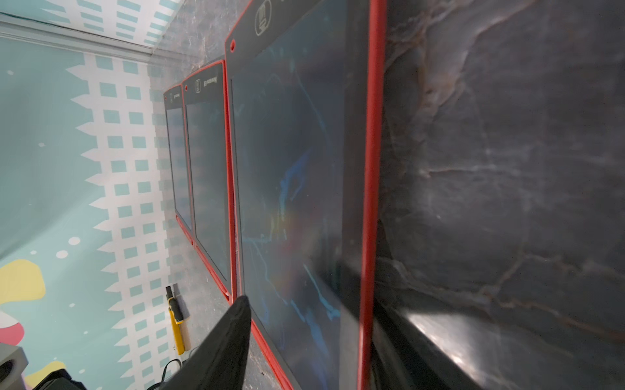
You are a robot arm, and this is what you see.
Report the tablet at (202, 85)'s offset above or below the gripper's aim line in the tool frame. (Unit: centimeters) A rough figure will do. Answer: Move the gripper 8 cm up.
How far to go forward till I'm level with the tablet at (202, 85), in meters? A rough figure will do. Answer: Looks like 0.18 m.
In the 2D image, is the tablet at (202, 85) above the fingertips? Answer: Yes.
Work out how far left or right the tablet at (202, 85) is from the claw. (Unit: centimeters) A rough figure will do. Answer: Something like 11 cm left.
